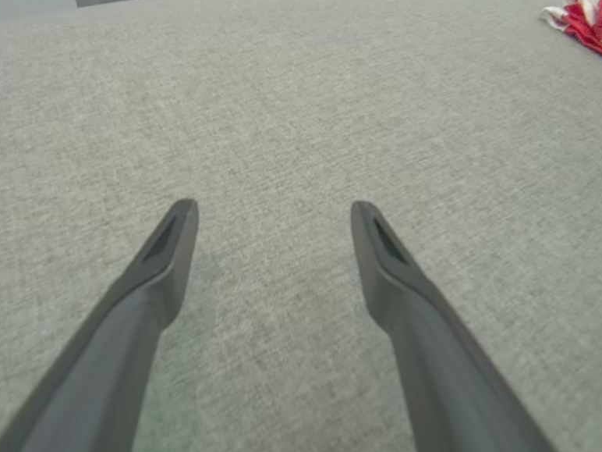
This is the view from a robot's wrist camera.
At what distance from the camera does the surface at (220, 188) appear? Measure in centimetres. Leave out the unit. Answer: 13.4
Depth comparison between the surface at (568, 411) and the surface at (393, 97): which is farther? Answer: surface at (393, 97)
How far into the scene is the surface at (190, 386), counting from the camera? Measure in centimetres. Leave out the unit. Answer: 9.5
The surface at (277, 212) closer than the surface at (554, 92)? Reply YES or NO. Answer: YES
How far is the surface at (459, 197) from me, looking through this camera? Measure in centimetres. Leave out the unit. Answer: 14.9
